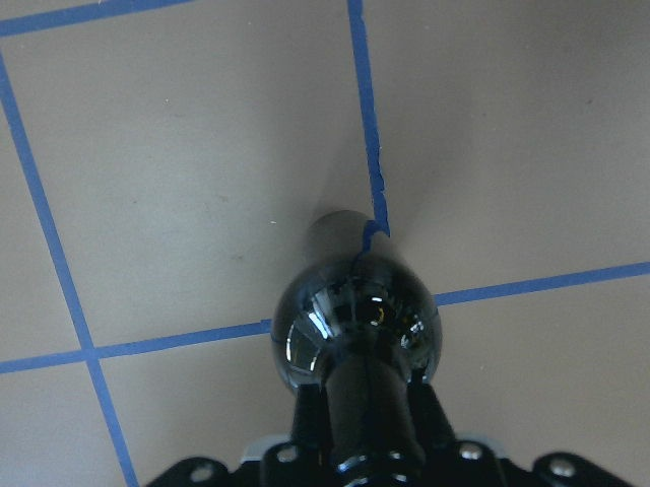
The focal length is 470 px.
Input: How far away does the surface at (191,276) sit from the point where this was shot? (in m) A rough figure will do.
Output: About 0.36 m.
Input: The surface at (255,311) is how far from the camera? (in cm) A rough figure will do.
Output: About 36 cm.
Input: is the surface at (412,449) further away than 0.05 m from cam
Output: Yes.
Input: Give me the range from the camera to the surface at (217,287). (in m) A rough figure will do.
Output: About 0.36 m.
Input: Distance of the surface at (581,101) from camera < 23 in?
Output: Yes.
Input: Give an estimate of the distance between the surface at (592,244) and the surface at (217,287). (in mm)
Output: About 286 mm.
